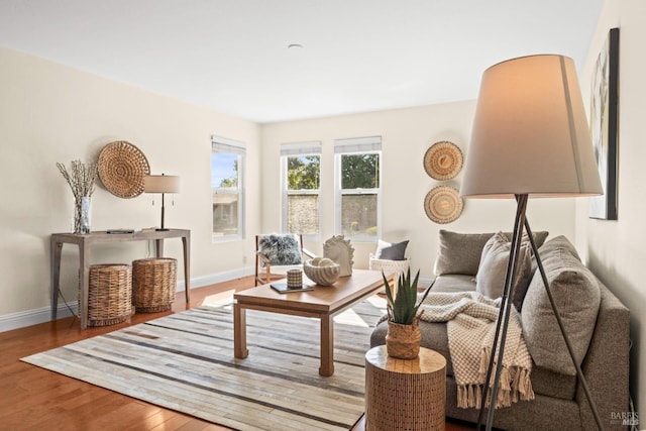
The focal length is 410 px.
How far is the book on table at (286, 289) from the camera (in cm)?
297.5
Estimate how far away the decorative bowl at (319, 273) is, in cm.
306.8
